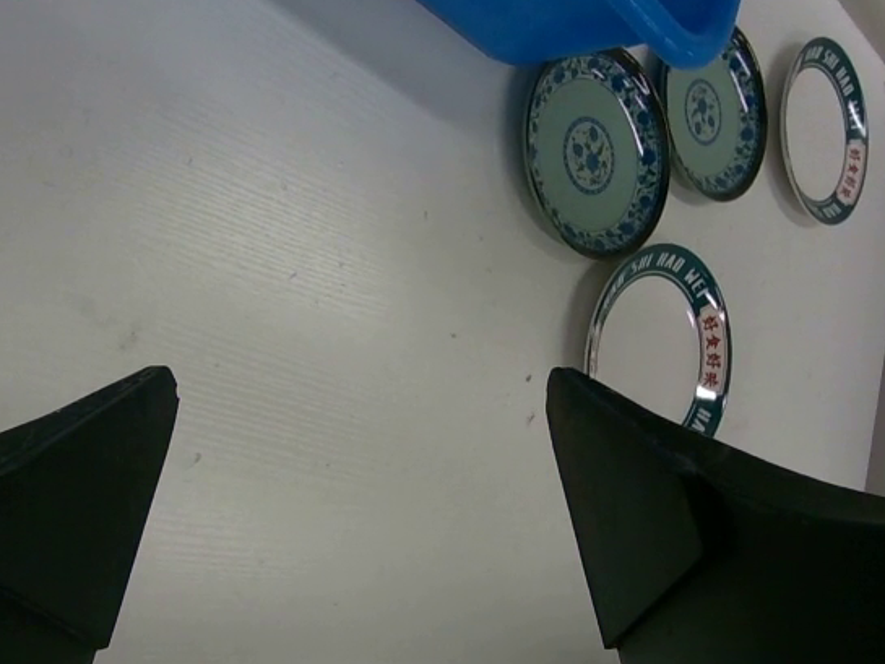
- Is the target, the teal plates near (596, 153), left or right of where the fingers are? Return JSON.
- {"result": "right"}
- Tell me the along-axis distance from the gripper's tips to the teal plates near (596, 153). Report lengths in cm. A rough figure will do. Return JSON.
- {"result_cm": 28}
